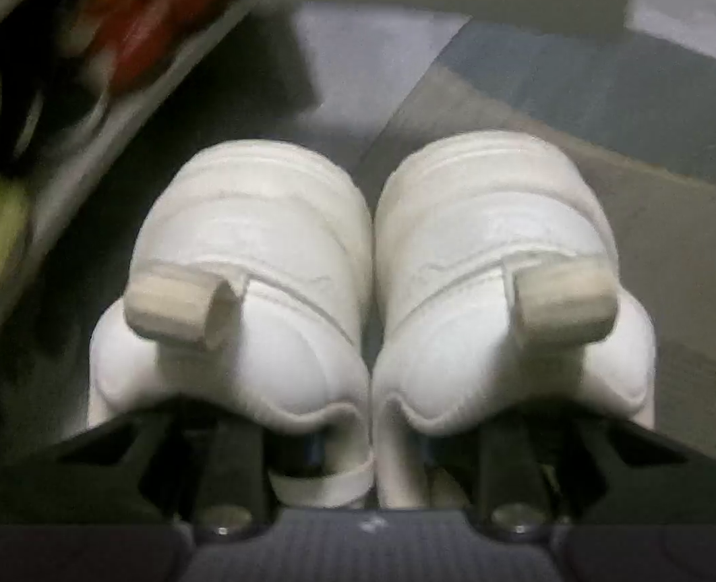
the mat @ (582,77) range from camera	0.53 meters
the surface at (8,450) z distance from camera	0.44 meters
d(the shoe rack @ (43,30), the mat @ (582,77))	0.58 meters
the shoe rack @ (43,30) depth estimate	0.32 meters
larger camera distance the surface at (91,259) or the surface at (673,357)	The surface at (91,259)
